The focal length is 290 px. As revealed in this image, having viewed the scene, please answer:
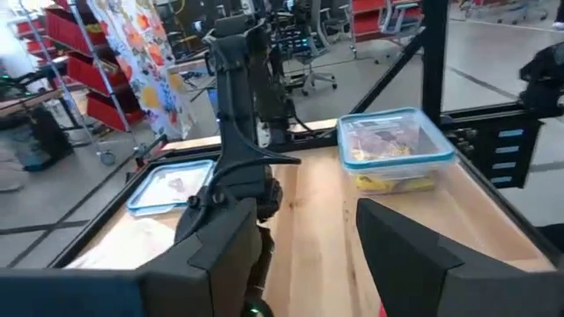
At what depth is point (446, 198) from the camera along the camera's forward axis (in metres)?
0.471

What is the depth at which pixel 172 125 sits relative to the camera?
291.9cm

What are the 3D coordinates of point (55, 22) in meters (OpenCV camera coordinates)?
(-1.934, -1.177, 2.393)

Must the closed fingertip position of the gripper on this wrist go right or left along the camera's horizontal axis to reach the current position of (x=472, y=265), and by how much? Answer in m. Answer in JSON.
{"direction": "right", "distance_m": 0.029}

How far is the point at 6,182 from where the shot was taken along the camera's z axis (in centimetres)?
306.2

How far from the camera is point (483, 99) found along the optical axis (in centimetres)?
251.6

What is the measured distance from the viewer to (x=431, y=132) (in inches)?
20.51

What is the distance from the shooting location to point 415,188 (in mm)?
496

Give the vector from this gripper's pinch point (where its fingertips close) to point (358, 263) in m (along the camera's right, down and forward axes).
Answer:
(0.092, 0.123, 0.283)

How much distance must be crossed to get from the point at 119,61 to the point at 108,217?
2467 mm

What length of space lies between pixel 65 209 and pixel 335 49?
4.448 meters

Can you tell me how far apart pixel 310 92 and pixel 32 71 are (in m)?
2.975

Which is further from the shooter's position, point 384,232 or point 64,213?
point 64,213

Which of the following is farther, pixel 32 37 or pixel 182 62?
pixel 32 37

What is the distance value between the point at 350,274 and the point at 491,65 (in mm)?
3790

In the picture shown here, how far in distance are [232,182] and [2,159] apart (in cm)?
425.0

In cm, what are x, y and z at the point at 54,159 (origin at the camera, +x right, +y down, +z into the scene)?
(-276.2, -1.7, 339.0)

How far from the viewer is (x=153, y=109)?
2794 millimetres

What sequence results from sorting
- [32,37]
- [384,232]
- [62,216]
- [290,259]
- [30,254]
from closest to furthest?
[384,232] → [290,259] → [30,254] → [62,216] → [32,37]

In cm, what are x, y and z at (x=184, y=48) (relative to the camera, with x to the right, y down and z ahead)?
(-108.0, -122.0, 308.0)

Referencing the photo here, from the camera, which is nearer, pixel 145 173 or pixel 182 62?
pixel 145 173

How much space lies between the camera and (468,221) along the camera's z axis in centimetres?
41.9

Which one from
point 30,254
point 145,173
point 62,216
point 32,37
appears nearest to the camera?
point 145,173

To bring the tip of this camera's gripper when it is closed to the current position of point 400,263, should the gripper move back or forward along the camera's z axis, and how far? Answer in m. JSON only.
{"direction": "back", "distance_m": 0.035}

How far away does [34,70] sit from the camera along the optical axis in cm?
281.0

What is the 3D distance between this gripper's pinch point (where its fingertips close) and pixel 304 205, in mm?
425

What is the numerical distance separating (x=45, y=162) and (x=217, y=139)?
3.535 metres
